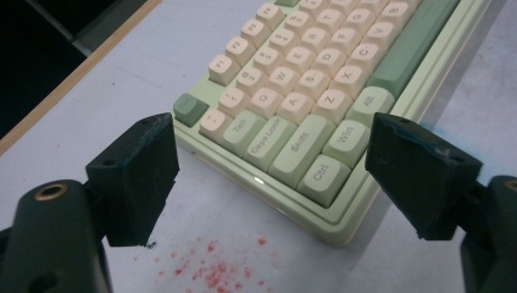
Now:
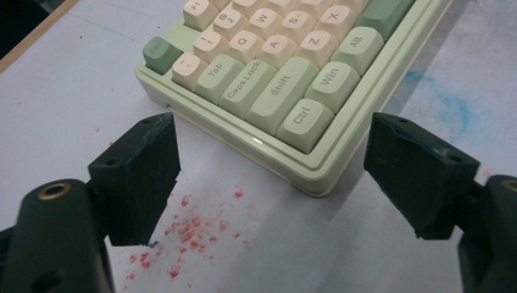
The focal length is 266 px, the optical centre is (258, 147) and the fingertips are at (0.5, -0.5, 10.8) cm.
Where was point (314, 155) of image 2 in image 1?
[333, 210]
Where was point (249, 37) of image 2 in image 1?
[269, 94]
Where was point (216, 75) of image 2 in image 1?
[240, 130]
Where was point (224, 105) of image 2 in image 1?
[248, 158]
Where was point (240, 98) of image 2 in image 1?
[263, 153]
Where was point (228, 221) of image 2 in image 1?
[252, 268]
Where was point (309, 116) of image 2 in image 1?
[327, 173]
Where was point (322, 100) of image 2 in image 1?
[339, 157]
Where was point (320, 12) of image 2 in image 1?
[334, 72]
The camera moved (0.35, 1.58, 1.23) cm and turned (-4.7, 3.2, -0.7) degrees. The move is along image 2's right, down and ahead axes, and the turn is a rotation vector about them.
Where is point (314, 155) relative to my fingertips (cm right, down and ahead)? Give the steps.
Same point in image 1: (333, 210)
Lens distortion: small
With the camera's turn undone = (333, 210) rotated by (4.7, -3.2, 0.7) degrees = (316, 187)
Shift in y = 187 − 155 = 32 px
Pixels from centre = 187 − 147 = 40 px
Depth = (focal length × move down − pixels from centre × move ahead) ÷ shift = (266 × 1.58 − 40 × 1.23) ÷ 32 = (420.28 − 49.2) ÷ 32 = 371.08 ÷ 32 = 11.6 cm
Right of the camera = (x − centre x) × depth ÷ focal length = (314 − 258) × 11.6 ÷ 266 = 2.4 cm
Down from the camera = (y − centre y) × depth ÷ focal length = (155 − 147) × 11.6 ÷ 266 = 0.3 cm
Offset = (right, down, depth) − fingertips = (2.4, 0.3, 11.6) − (0.5, -0.5, 10.8) = (1.9, 0.8, 0.8) cm
Would the fingertips close on that exact spot? maybe
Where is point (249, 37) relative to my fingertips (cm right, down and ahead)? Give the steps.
Same point in image 1: (269, 94)
Lens distortion: small
With the camera's turn undone = (269, 94) rotated by (4.7, -3.2, 0.7) degrees = (255, 71)
Shift in y = 71 − 37 = 34 px
Pixels from centre = 71 − 147 = -76 px
Depth = (focal length × move down − pixels from centre × move ahead) ÷ shift = (266 × 1.58 − (-76) × 1.23) ÷ 34 = (420.28 − (-93.48)) ÷ 34 = 513.76 ÷ 34 = 15.1 cm
Right of the camera = (x − centre x) × depth ÷ focal length = (249 − 258) × 15.1 ÷ 266 = -0.5 cm
Down from the camera = (y − centre y) × depth ÷ focal length = (37 − 147) × 15.1 ÷ 266 = -6.2 cm
Offset = (right, down, depth) − fingertips = (-0.5, -6.2, 15.1) − (0.5, -0.5, 10.8) = (-1.0, -5.7, 4.3) cm
Would the fingertips close on that exact spot? no
